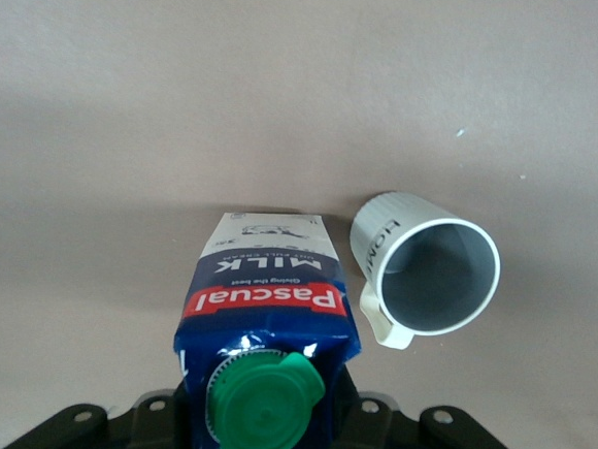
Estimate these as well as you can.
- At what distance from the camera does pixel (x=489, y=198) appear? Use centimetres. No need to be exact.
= 34
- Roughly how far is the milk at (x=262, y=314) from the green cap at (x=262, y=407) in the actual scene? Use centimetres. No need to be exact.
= 3
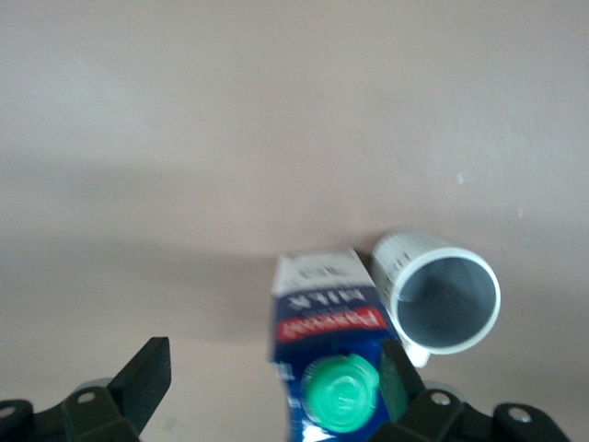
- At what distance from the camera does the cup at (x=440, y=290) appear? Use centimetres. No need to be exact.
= 33
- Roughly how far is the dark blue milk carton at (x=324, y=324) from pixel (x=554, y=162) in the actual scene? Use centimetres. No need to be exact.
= 29
